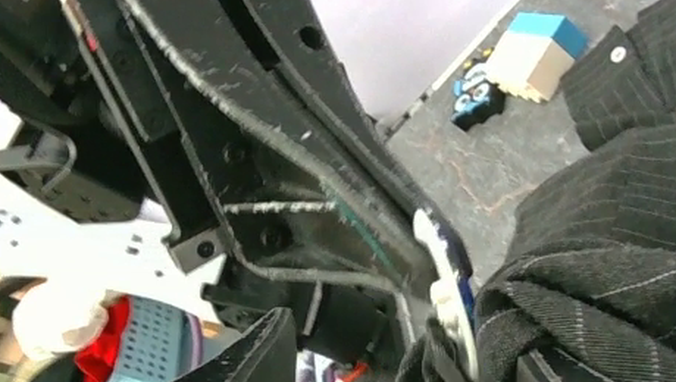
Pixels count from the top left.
Which is farther away in this picture, pixel x=603, y=33 or pixel x=309, y=56?

Pixel x=603, y=33

How far from the camera would you say pixel x=304, y=159 is?

Around 167 mm

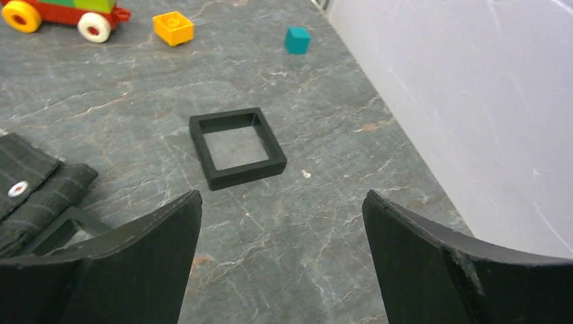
Which is farther away in this picture, pixel x=284, y=46 or pixel x=353, y=200?

Pixel x=284, y=46

How far from the camera would you say pixel x=140, y=158 is?

Around 244 mm

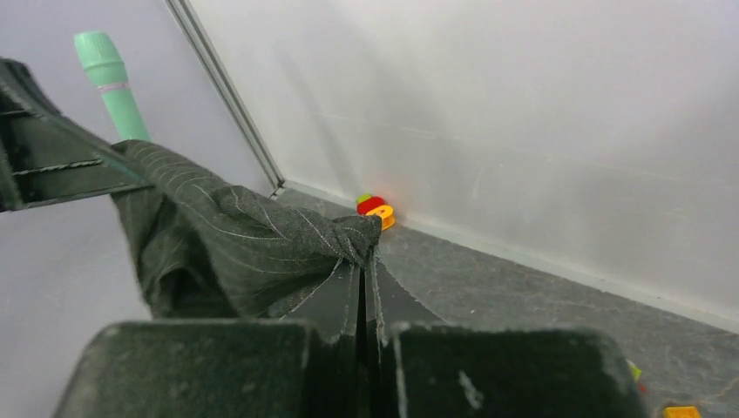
Which is farther away in this picture, pixel x=156, y=270 or pixel x=405, y=224?

Pixel x=405, y=224

How far from the camera would you say pixel x=702, y=85 is?

Around 374 mm

